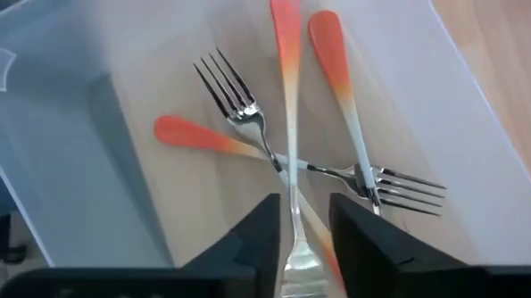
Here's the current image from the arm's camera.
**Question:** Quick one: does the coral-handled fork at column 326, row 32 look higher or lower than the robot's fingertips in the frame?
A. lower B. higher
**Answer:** B

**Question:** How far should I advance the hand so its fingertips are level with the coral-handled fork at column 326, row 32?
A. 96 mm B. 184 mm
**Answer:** A

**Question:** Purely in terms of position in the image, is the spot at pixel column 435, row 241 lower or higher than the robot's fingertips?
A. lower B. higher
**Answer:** A

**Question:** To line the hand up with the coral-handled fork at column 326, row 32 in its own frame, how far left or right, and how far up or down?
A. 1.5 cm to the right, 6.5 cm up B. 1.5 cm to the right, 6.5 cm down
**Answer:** A

